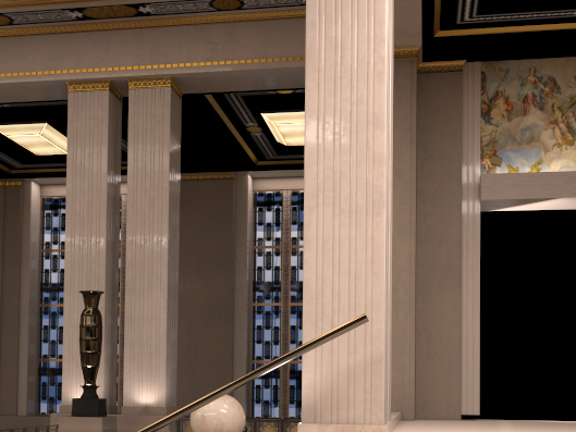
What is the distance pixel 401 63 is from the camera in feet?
47.4

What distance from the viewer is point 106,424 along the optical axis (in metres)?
13.4

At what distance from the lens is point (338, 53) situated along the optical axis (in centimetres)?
859

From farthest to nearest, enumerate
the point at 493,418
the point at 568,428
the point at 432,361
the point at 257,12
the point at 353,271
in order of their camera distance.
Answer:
the point at 493,418, the point at 257,12, the point at 432,361, the point at 568,428, the point at 353,271

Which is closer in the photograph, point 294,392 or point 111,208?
point 111,208

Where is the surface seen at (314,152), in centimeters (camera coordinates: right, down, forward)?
(22, -53, 846)

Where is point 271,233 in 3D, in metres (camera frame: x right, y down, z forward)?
(-0.39, 0.41, 22.55)

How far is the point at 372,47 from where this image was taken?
8.56 m

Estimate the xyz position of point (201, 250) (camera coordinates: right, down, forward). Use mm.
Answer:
(-1972, 796, 22023)

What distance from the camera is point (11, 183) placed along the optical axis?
2302 centimetres

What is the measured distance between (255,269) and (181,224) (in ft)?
6.59

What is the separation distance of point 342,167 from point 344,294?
1097mm

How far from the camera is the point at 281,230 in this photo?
22528 millimetres

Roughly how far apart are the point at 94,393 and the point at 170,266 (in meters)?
2.63

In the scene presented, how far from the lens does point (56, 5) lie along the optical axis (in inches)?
596

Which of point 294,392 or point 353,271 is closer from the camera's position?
point 353,271

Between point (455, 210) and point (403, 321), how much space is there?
200 cm

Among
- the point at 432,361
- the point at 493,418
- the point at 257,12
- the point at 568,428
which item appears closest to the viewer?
the point at 568,428

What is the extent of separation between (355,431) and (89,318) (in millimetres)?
6707

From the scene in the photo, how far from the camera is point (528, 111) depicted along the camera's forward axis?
14842mm

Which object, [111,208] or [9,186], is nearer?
[111,208]

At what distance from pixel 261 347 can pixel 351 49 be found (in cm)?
1427

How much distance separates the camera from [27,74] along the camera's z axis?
1586cm
